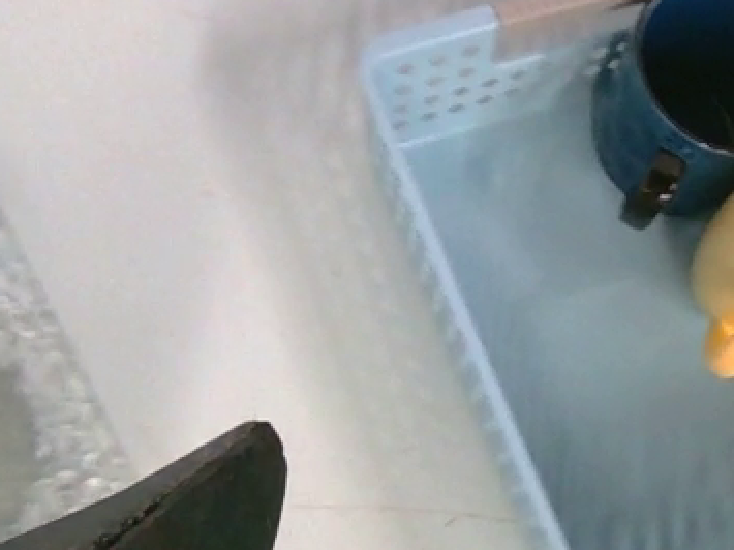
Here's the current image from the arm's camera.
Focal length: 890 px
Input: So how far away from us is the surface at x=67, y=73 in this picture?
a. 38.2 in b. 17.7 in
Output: b
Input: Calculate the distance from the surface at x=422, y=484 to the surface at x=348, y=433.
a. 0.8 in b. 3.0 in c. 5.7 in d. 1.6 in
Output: d
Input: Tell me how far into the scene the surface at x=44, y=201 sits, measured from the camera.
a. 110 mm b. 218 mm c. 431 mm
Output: c
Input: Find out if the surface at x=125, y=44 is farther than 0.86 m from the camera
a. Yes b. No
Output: b
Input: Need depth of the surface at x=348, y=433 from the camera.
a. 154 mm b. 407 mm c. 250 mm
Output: b
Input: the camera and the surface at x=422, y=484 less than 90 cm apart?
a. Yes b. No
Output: a
